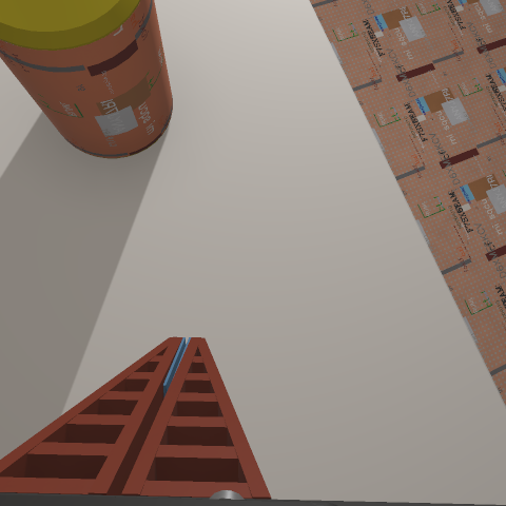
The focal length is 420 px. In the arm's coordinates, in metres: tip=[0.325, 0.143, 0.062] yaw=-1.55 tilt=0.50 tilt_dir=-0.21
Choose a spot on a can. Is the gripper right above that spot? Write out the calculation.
Can: at (85, 66)
Spot straight below the gripper: (203, 338)
Gap right in the image ≈ -0.050 m
Gap up in the image ≈ 0.109 m
Image right, in the arm's axes = (cos(yaw), sin(yaw)) = (cos(-1.55), sin(-1.55)) = (0.021, -1.000)
Image up, in the arm's axes = (-sin(yaw), cos(yaw)) = (1.000, 0.021)
Move = gap right · image right + gap up · image up = -0.050 · (0.021, -1.000) + 0.109 · (1.000, 0.021) = (0.108, 0.052) m
Goal = tip + move = (0.325, 0.143) + (0.108, 0.052) = (0.433, 0.195) m
Distance to move = √(0.108² + 0.052²) = 0.120 m
Lined up (within 0.02 m)? 0.120 ≥ 0.02, so no
